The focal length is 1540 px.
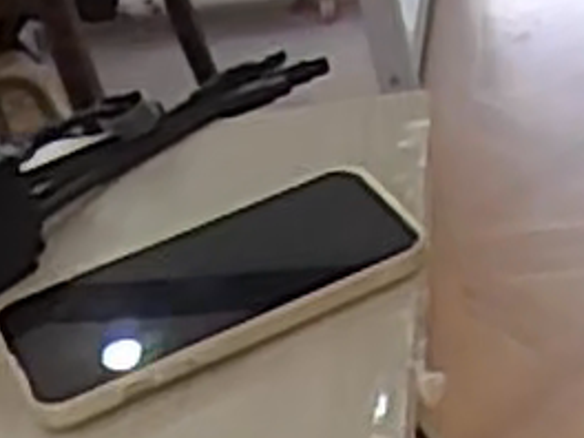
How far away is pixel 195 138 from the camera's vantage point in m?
0.642

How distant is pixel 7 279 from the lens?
58.6cm

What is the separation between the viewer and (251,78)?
67.3cm

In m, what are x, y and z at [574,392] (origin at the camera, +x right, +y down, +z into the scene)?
(0.289, 0.180, 1.567)

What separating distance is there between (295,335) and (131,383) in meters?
0.056

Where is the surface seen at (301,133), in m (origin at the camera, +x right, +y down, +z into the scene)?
(0.004, -0.034, 0.622)

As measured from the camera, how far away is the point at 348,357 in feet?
1.694

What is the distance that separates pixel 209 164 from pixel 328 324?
4.62 inches

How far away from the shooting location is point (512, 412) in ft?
5.156

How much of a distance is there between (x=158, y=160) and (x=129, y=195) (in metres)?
0.023

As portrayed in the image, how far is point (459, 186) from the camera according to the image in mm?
1858

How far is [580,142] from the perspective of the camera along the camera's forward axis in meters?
1.943

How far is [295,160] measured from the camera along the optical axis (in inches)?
23.60

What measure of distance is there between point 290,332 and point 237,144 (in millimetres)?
129

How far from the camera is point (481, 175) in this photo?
1881 millimetres

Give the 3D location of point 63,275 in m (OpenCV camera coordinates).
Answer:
(-0.082, 0.020, 0.576)
